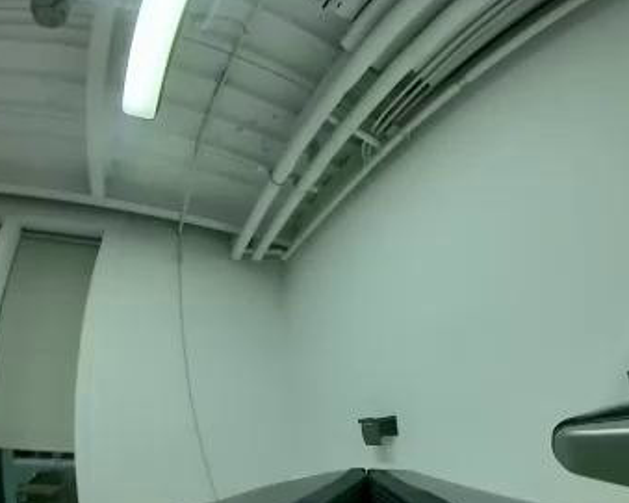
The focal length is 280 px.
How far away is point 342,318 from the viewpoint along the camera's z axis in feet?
5.757

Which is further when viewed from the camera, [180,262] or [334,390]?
[180,262]

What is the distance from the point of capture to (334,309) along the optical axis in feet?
6.082

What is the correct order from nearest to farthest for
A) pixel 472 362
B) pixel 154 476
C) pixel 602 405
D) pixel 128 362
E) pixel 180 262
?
1. pixel 602 405
2. pixel 472 362
3. pixel 154 476
4. pixel 128 362
5. pixel 180 262

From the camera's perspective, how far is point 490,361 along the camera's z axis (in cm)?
85.1

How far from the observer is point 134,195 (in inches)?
92.77

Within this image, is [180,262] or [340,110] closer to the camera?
[340,110]

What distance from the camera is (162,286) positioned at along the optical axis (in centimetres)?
216.8

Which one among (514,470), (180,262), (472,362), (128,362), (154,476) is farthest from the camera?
(180,262)

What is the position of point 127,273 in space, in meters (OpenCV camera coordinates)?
(-1.463, 0.101, 2.085)

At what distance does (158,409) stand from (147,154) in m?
1.844

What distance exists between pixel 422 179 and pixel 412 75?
2.041ft

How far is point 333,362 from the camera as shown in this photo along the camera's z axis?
1713 millimetres

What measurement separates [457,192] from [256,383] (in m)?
1.924

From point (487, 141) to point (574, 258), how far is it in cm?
71.0

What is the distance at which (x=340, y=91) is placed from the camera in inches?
57.86

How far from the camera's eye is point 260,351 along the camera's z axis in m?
2.238

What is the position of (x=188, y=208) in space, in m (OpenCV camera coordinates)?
(-1.108, -0.406, 2.526)

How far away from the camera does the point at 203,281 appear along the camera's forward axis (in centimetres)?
237.0

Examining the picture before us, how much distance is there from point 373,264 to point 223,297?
1376mm

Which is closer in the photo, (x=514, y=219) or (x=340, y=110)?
(x=514, y=219)

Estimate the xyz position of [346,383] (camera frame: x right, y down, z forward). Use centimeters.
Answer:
(17.5, 78.0, 154.2)

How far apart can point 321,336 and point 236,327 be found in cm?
79.2
